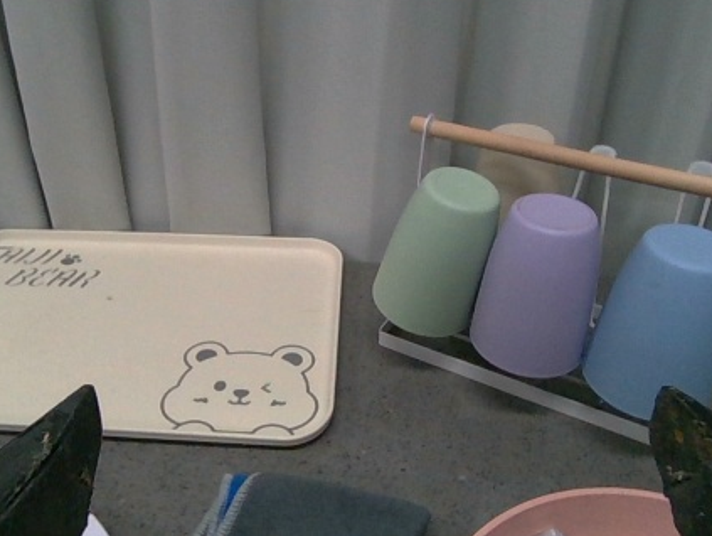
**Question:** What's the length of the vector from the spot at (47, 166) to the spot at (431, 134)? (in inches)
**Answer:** Approximately 14.6 inches.

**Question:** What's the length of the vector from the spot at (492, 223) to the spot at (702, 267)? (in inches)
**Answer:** Approximately 4.9 inches.

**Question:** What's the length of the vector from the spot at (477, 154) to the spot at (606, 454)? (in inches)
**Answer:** Approximately 9.7 inches.

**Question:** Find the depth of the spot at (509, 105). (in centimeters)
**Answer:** The spot at (509, 105) sits about 61.6 centimeters away.

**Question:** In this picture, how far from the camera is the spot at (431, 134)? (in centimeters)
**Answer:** 52.0 centimeters or so.

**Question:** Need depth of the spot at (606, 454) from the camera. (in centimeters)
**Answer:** About 47.6 centimeters.

